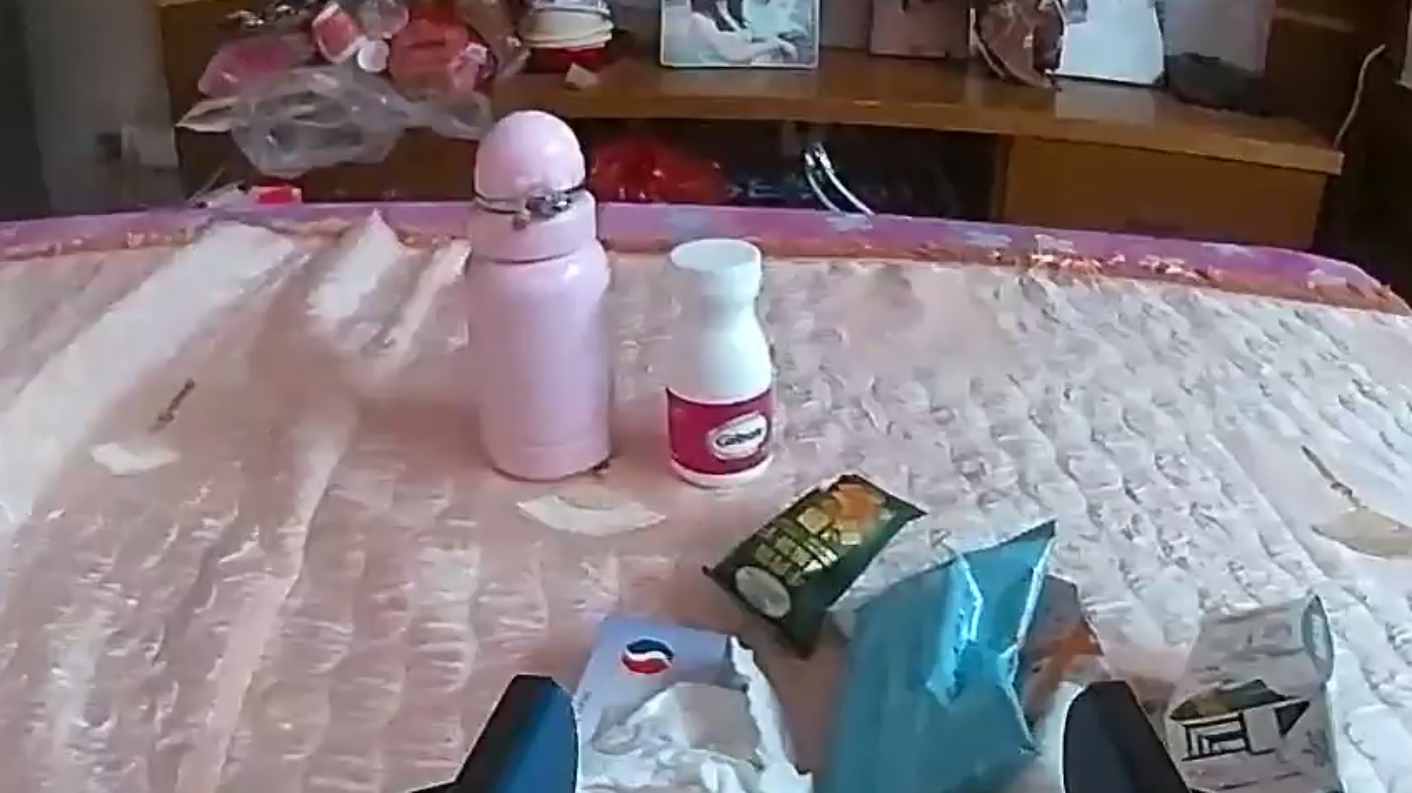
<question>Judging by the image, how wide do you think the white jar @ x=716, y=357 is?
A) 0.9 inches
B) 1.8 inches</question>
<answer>B) 1.8 inches</answer>
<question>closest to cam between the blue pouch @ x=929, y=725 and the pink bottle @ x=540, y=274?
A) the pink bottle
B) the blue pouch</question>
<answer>B) the blue pouch</answer>
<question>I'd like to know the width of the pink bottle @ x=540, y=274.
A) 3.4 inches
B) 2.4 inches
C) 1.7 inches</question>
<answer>B) 2.4 inches</answer>
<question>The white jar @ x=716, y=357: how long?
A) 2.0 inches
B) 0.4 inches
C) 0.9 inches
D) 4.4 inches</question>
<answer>D) 4.4 inches</answer>
